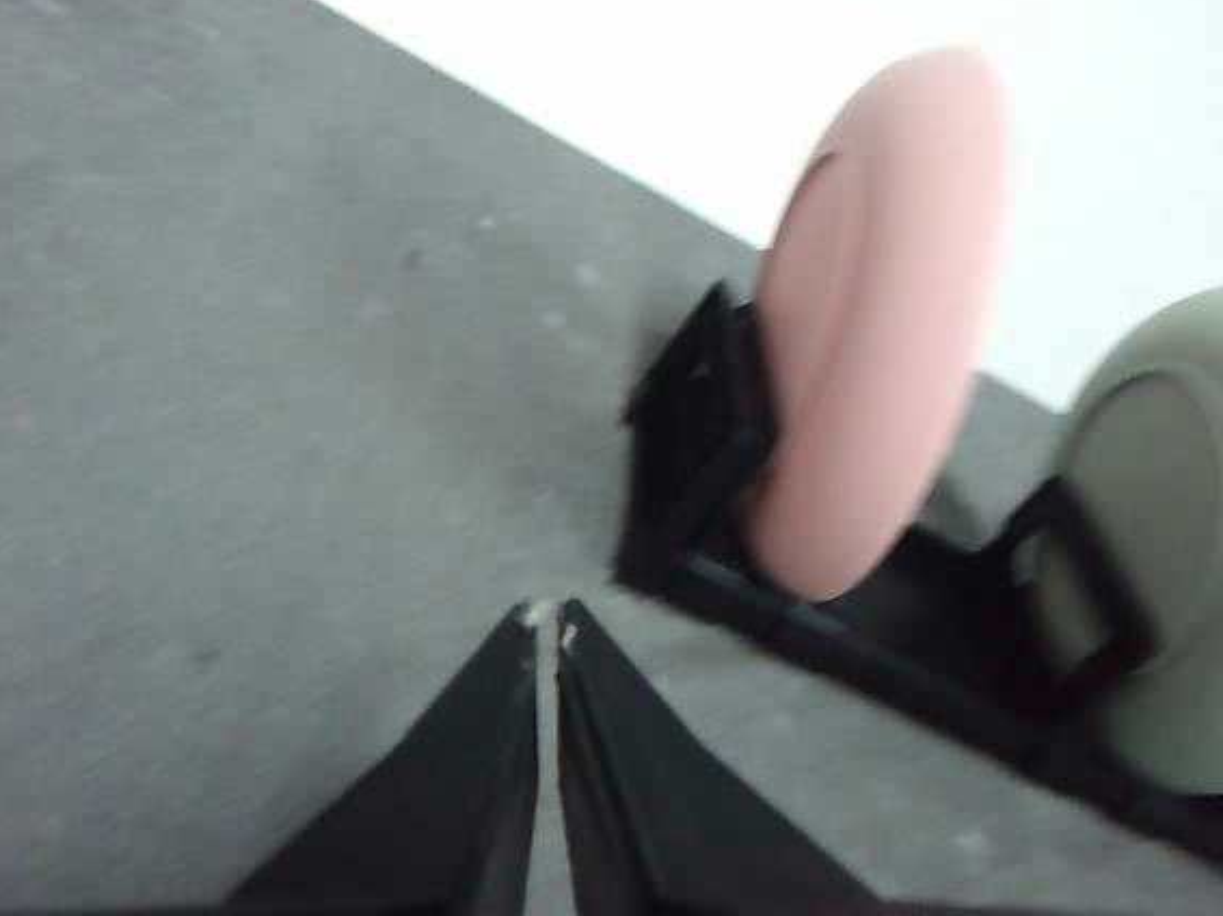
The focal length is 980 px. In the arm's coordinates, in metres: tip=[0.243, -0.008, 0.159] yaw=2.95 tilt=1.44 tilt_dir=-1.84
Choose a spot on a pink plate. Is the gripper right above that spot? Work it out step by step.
Pink plate: at (889, 310)
Where the gripper would land: below the picture
Offset right in the picture ≈ 0.099 m
Offset up in the picture ≈ 0.165 m
Picture right, in the arm's axes = (cos(yaw), sin(yaw)) = (cos(2.95), sin(2.95)) = (-0.982, 0.190)
Picture up, in the arm's axes = (-sin(yaw), cos(yaw)) = (-0.190, -0.982)
Move = offset right × picture right + offset up × picture up = 0.099 × (-0.982, 0.190) + 0.165 × (-0.190, -0.982) = (-0.129, -0.143) m
New position = tip + move = (0.243, -0.008) + (-0.129, -0.143) = (0.114, -0.151) m
Distance to move = √((-0.129)² + (-0.143)²) = 0.193 m
Lined up (within 0.02 m)? 0.193 ≥ 0.02, so no
